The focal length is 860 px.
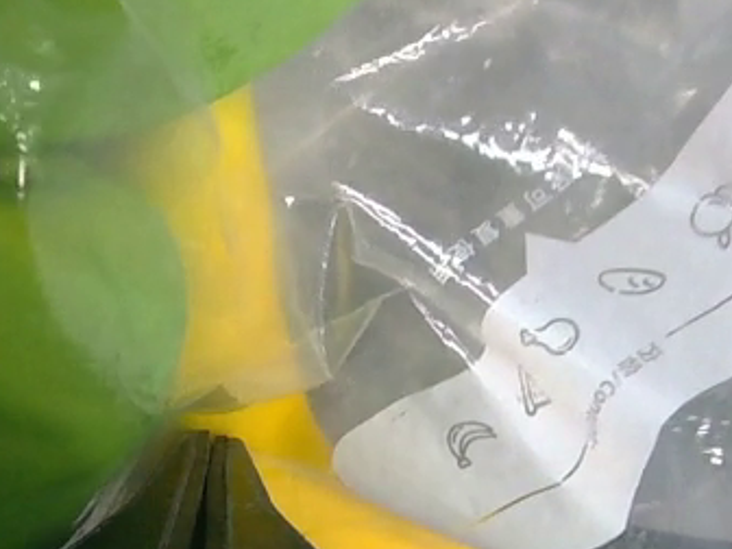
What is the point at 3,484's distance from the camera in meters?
0.112

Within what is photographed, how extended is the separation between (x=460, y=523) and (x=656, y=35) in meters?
0.166

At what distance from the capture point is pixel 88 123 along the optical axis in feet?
0.412

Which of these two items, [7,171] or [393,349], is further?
[393,349]

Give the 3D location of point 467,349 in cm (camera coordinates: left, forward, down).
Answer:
(-2.2, 19.2, 1.7)

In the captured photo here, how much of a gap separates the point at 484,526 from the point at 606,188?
98 mm

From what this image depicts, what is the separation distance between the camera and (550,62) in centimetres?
24.1

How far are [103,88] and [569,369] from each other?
0.410ft

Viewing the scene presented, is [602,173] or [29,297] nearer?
[29,297]

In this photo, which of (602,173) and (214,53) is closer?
(214,53)

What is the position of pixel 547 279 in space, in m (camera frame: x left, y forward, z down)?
(-0.043, 0.212, 0.002)

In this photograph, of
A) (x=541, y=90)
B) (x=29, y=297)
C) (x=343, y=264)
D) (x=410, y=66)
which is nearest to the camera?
(x=29, y=297)

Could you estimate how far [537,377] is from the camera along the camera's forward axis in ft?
0.640

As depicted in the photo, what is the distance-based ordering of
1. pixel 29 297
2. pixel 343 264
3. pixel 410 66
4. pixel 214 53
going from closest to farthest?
1. pixel 29 297
2. pixel 214 53
3. pixel 343 264
4. pixel 410 66

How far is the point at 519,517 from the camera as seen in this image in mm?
191

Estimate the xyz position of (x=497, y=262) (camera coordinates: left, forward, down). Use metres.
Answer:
(-0.031, 0.209, -0.002)

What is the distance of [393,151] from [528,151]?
0.134 ft

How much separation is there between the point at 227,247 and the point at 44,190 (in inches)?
1.72

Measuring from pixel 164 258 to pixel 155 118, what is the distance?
0.073ft

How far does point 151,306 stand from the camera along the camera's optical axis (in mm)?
131

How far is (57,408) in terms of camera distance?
0.374 ft

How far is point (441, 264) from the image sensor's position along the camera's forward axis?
20.1cm

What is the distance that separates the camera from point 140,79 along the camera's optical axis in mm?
130
